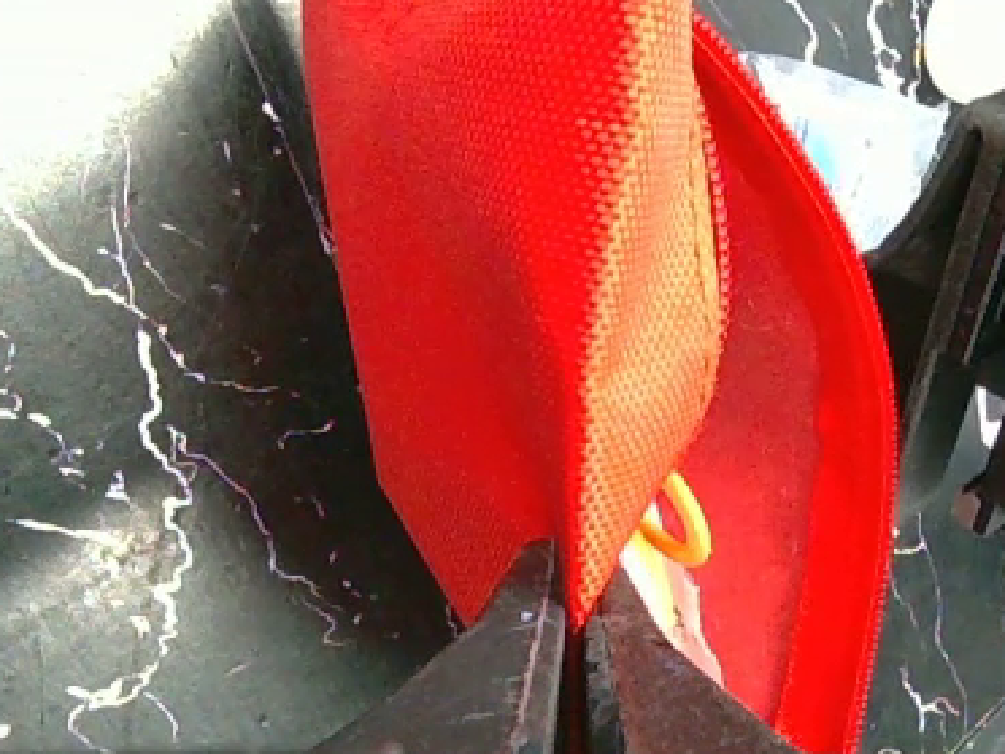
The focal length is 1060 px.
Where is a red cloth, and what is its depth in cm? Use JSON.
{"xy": [598, 268], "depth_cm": 10.9}
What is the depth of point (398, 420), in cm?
17.2
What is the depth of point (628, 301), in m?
0.112
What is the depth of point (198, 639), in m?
0.226
